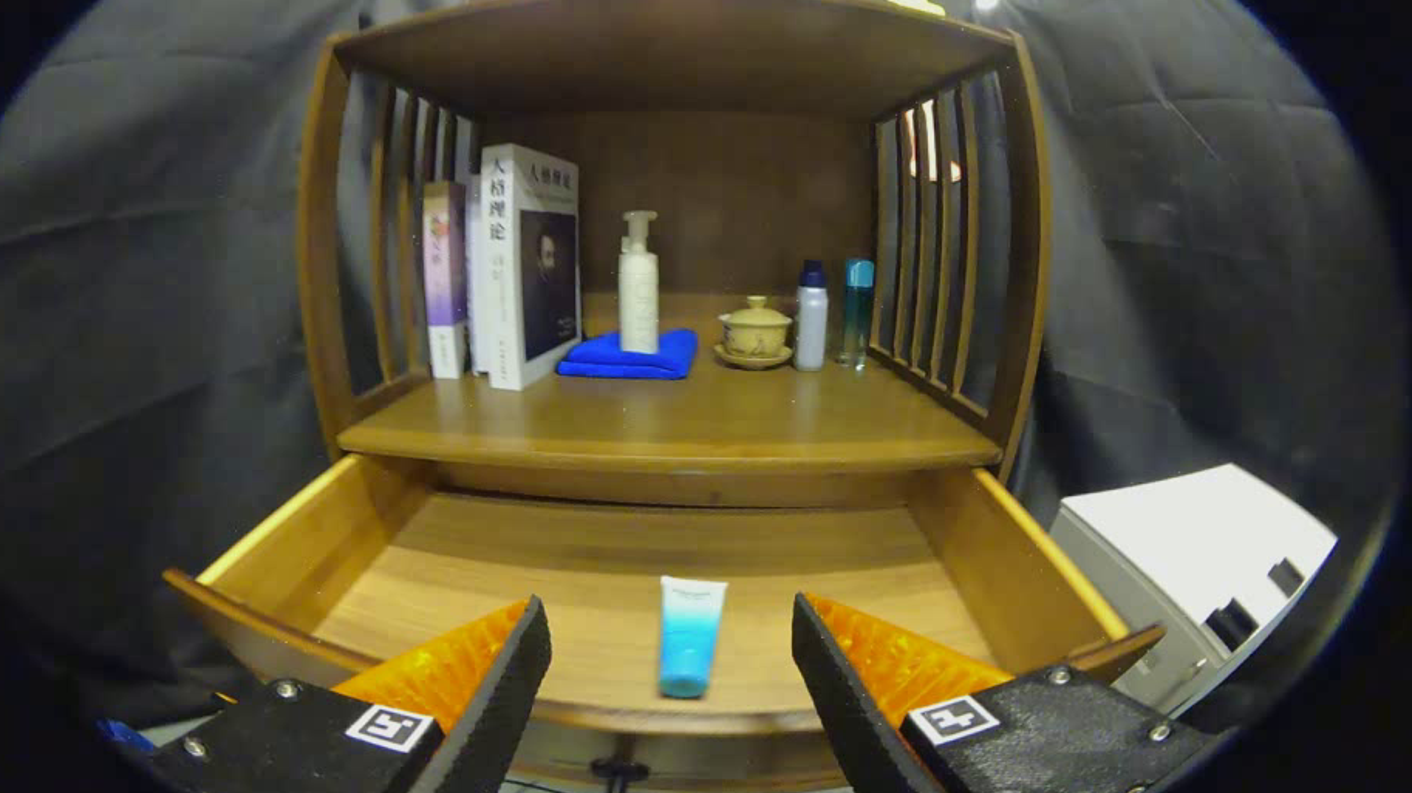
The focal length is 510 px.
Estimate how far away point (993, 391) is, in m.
0.34
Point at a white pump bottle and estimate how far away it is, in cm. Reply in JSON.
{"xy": [637, 260], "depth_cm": 53.2}
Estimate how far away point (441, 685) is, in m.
0.09
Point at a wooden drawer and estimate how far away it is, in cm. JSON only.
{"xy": [390, 554], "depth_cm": 37.2}
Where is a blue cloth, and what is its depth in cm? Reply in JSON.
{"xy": [596, 357], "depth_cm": 52.3}
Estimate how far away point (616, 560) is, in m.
0.39
